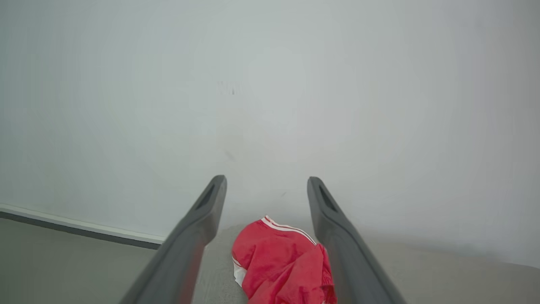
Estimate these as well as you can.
dist the spot at 153,37 to the spot at 113,84 in cm?
Answer:
14.9 cm
What's the z-distance of the spot at 460,168 from the camera in cm?
Answer:
45.6 cm
What is the direct line distance between the spot at 47,32 and the spot at 106,158 in cm?
Answer:
30.5 cm
What's the distance from my viewpoint to the spot at 47,32 in cm?
Answer:
41.1 cm
The spot at 113,84 — depth in cm?
Answer:
45.3 cm
Quick one: depth of the spot at 106,158 in cm?
Answer:
55.3 cm
Guess how far the spot at 336,159 is from the lens. Measure in cm.
Answer:
48.3 cm
Estimate the distance that separates the spot at 217,51 and the spot at 460,168. Measure in cm.
Answer:
59.2 cm
